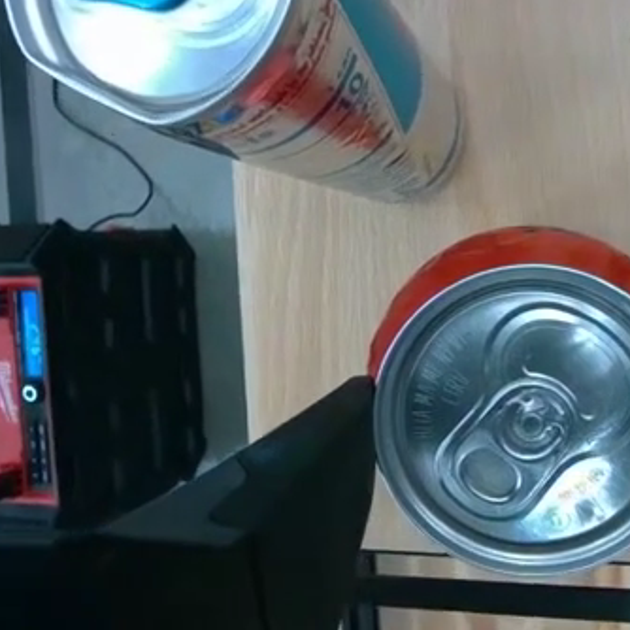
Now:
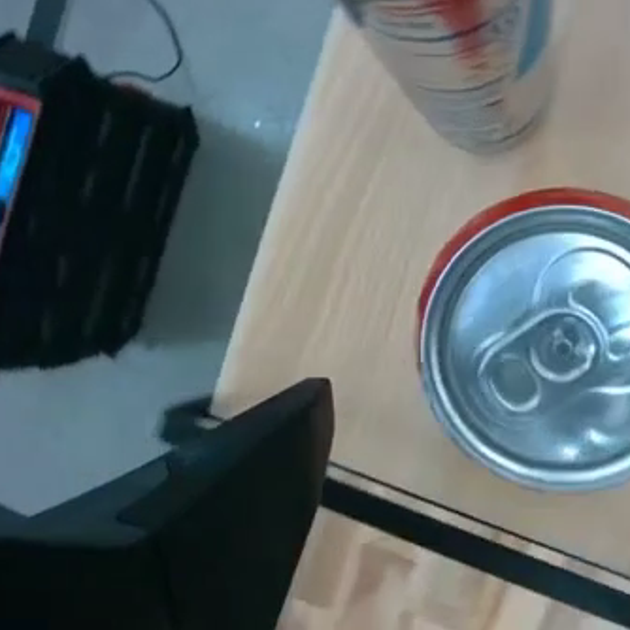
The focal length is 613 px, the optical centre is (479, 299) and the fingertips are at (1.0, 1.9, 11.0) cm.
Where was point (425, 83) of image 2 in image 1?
[317, 172]
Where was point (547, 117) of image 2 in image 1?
[471, 139]
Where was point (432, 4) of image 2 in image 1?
[264, 111]
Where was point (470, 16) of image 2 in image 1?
[313, 101]
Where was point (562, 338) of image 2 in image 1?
[527, 412]
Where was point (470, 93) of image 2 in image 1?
[365, 162]
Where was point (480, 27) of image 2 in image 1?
[329, 106]
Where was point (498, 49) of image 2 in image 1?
[364, 116]
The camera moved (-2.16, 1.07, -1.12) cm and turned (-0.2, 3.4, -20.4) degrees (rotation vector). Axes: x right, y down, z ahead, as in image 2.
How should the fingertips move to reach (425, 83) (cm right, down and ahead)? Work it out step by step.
In image 1: (317, 172)
Lens distortion: small
Corrected for the turn = (317, 172) rotated by (0.2, -3.4, 20.4) degrees = (334, 112)
Parallax in x = 334 - 425 = -91 px
Pixels from centre = 334 - 479 = -145 px
Depth = (focal length × move right - pixels from centre × move ahead) / parallax = (613 × (-2.16) - (-145) × (-1.12)) / (-91) = (-1324.08 - 162.4) / (-91) = -1486.48 / (-91) = 16.3 cm
Right of the camera = (x - centre x) × depth / focal length = (425 - 479) × 16.3 / 613 = -1.4 cm
Down from the camera = (y - centre y) × depth / focal length = (83 - 299) × 16.3 / 613 = -5.7 cm
Offset = (right, down, depth) - fingertips = (-1.4, -5.7, 16.3) - (1.0, 1.9, 11.0) = (-2.4, -7.6, 5.3) cm
Between the fingers? no
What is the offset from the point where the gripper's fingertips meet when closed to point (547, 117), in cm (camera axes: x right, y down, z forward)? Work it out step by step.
In image 1: (471, 139)
Lens distortion: small
Corrected for the turn = (471, 139) rotated by (0.2, -3.4, 20.4) degrees = (492, 138)
Parallax in x = 492 - 547 = -55 px
Pixels from centre = 492 - 479 = 13 px
Depth = (focal length × move right - pixels from centre × move ahead) / parallax = (613 × (-2.16) - 13 × (-1.12)) / (-55) = (-1324.08 - (-14.56)) / (-55) = -1309.52 / (-55) = 23.8 cm
Right of the camera = (x - centre x) × depth / focal length = (547 - 479) × 23.8 / 613 = 2.6 cm
Down from the camera = (y - centre y) × depth / focal length = (117 - 299) × 23.8 / 613 = -7.1 cm
Offset = (right, down, depth) - fingertips = (2.6, -7.1, 23.8) - (1.0, 1.9, 11.0) = (1.6, -9.0, 12.8) cm
Between the fingers? no
